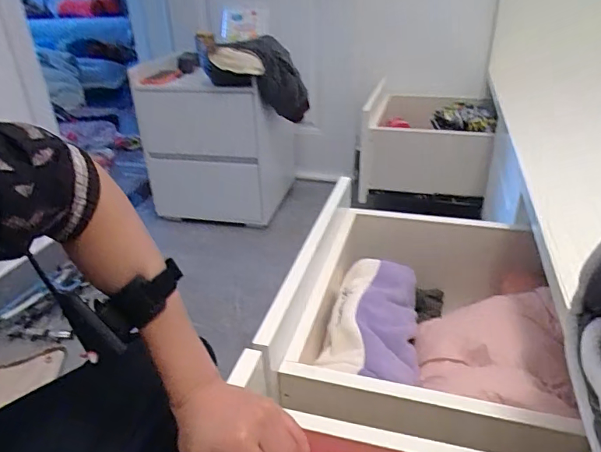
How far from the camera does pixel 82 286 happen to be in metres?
1.22

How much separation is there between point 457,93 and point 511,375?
1.12m

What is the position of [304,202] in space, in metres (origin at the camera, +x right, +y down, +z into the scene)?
(0.016, -0.090, 1.729)

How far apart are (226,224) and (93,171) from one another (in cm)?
113.2

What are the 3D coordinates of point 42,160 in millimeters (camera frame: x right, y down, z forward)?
(-170, -43, 302)

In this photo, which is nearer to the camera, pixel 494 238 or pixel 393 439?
pixel 393 439

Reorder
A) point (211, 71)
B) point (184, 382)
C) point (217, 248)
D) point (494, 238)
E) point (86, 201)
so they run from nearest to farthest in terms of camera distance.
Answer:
point (86, 201)
point (184, 382)
point (494, 238)
point (211, 71)
point (217, 248)

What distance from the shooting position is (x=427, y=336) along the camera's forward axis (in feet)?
2.28

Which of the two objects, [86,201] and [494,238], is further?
[494,238]

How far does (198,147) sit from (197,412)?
3.879ft

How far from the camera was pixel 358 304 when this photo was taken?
0.68m

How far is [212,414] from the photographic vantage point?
0.37 metres

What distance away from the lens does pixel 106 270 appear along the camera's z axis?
1.279 ft

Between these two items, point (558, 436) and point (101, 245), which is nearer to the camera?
point (101, 245)

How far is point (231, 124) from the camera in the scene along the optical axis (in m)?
1.40

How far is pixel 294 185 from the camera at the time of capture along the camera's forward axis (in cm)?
187.6

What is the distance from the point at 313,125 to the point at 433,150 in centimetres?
51.8

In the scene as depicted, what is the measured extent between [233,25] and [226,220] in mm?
638

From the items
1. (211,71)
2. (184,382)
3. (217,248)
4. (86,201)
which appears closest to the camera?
(86,201)

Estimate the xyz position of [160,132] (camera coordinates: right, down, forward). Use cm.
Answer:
(-44.5, -29.6, 145.7)

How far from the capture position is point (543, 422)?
1.545 feet

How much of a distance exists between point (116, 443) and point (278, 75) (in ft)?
3.27

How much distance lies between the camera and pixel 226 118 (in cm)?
138.8
